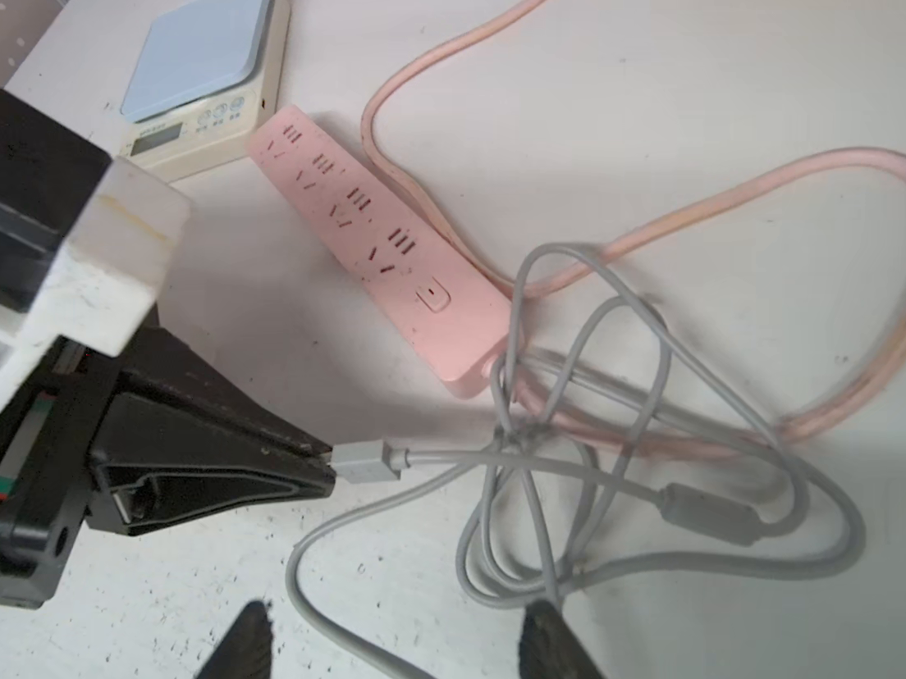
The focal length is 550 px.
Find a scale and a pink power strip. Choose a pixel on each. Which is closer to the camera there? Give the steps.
Scale: at (204, 80), depth ≈ 41.8 cm
Pink power strip: at (434, 295), depth ≈ 25.1 cm
Compare the depths: 25.1 < 41.8
Closer to the camera: pink power strip
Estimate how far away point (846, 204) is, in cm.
23.1
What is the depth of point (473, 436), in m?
0.245
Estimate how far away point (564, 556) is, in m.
0.210
